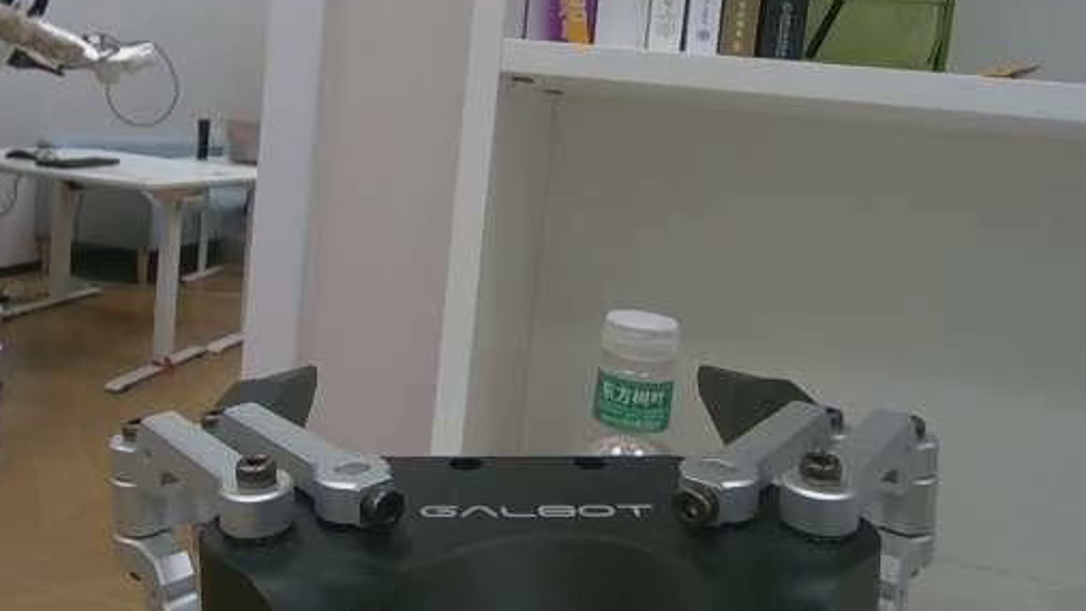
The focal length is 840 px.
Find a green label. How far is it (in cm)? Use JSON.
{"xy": [630, 404], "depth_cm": 43.6}
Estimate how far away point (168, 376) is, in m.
3.065
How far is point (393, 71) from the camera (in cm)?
73.7
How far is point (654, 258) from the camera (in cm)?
67.9
